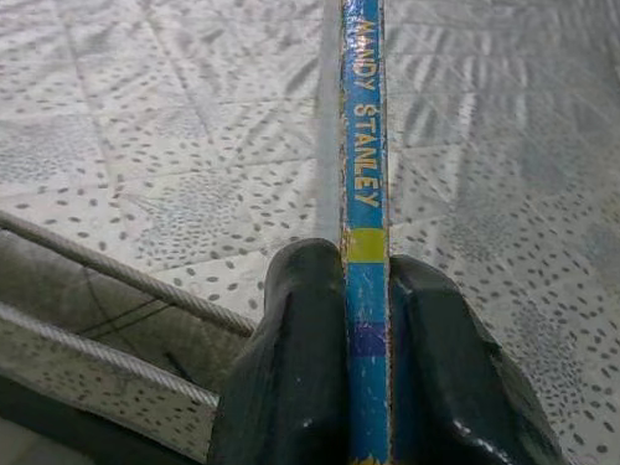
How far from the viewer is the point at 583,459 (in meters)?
0.329

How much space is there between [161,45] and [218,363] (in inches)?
15.73

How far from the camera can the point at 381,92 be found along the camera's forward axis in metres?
0.092

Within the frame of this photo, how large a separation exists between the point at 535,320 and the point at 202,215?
284 millimetres

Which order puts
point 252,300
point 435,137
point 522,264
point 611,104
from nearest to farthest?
point 252,300 → point 522,264 → point 435,137 → point 611,104

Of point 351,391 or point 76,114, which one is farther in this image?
point 76,114

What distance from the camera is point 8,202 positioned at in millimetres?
391

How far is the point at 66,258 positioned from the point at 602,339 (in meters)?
0.422

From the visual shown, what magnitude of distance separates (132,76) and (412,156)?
304 millimetres

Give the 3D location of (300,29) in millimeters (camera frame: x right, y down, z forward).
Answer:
(-12, -275, 687)

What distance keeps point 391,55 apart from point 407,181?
0.872 ft

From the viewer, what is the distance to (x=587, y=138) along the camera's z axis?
0.650 m

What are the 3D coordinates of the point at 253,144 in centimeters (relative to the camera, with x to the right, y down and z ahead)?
(-5.4, -8.4, 49.1)

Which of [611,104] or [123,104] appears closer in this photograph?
[123,104]

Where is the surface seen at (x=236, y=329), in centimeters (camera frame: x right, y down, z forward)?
(-5.1, 6.7, 35.3)

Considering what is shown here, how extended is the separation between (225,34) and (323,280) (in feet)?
2.045

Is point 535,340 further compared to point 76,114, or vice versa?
point 76,114

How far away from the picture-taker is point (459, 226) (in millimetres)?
467

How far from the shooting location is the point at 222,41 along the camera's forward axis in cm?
62.1

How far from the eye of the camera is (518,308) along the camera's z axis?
40.9 centimetres

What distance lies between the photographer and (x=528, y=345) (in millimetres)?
385

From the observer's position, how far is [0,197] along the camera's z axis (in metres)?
0.393

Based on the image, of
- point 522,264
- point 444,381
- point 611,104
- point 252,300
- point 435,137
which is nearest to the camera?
point 444,381
